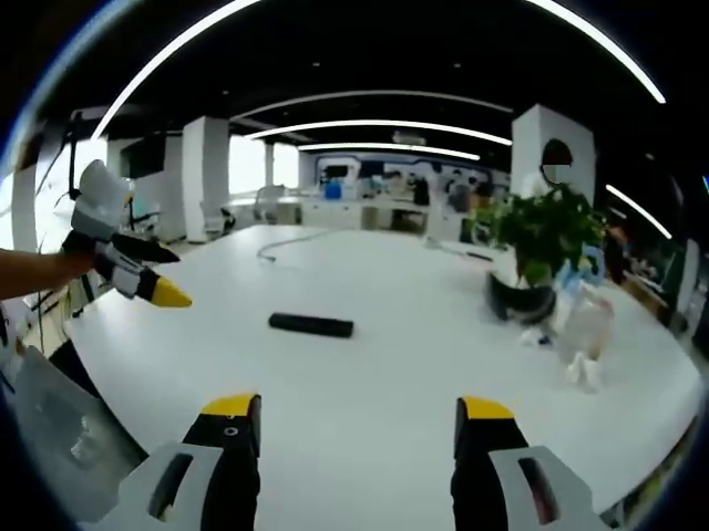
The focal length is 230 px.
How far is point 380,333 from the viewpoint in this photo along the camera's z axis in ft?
1.286

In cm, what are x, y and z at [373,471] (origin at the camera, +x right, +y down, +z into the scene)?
(1.7, 18.1, 17.5)

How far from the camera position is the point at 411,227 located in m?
4.438

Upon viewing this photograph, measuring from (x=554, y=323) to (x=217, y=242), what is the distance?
121.7 cm

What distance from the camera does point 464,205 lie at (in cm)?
288.8

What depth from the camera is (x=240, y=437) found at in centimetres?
6.4

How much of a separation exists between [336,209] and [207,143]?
2956 mm

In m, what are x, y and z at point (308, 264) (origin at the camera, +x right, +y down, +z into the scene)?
(-0.141, -0.064, 0.684)

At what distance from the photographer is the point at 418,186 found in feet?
10.485

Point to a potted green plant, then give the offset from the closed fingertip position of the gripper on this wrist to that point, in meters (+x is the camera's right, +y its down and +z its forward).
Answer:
(537, 250), offset (0.378, -0.133, 0.260)

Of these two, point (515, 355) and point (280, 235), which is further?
point (280, 235)

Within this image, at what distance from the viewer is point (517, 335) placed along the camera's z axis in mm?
377

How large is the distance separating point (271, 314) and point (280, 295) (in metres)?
0.098

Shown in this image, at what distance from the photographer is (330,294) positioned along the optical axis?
1.682 feet

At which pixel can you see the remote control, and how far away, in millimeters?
[311, 325], 385 millimeters

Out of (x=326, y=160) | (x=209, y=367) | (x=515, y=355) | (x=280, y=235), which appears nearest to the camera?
(x=209, y=367)

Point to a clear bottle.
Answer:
(582, 331)

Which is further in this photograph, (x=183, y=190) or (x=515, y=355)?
(x=183, y=190)

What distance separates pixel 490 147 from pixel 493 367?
243.14 inches

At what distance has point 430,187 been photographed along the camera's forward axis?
3.242 meters
